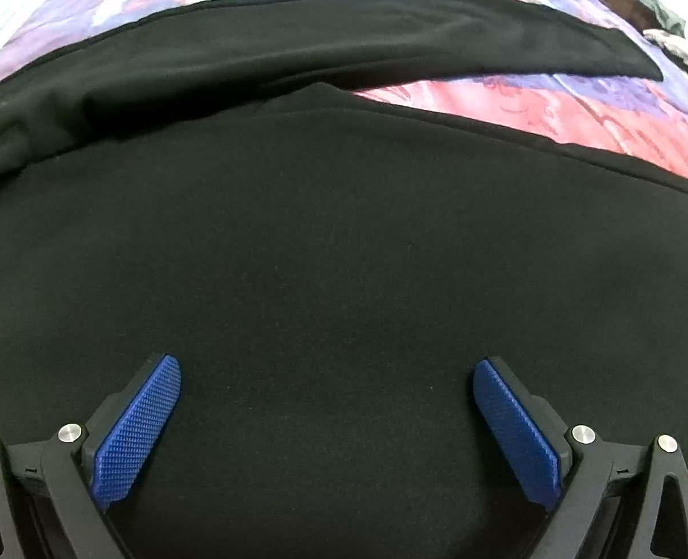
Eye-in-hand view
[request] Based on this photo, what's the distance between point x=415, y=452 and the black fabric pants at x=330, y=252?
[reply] 0.071m
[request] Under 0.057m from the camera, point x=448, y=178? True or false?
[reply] False
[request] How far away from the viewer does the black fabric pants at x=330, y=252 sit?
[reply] 0.120m
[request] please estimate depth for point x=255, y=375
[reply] 0.102m
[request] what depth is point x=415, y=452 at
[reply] 0.095m
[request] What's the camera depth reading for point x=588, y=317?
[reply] 0.113m
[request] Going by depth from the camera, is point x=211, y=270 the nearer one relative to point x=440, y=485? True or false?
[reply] False
